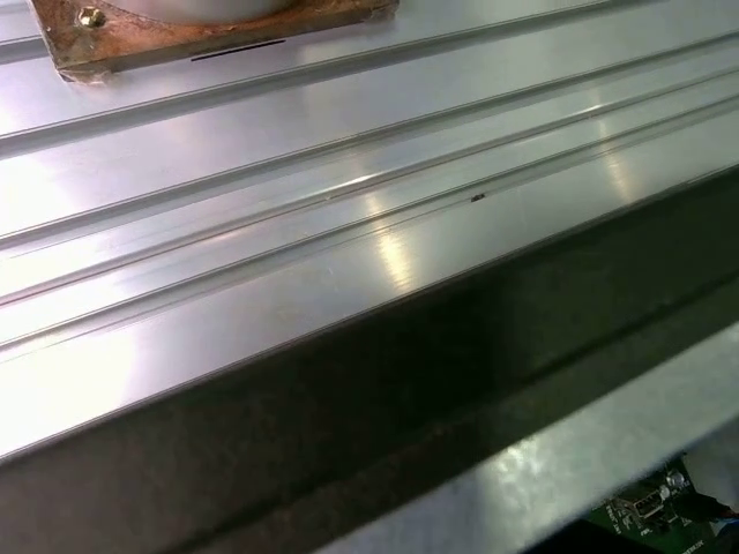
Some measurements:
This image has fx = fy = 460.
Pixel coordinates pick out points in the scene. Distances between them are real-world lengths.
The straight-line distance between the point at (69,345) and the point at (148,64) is 12 cm.
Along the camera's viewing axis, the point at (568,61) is 26 cm out.
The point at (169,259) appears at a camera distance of 19 cm.
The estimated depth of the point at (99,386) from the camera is 18 cm.
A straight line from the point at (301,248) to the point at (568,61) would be 19 cm long.
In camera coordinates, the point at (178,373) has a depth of 19 cm.
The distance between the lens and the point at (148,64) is 20 cm.
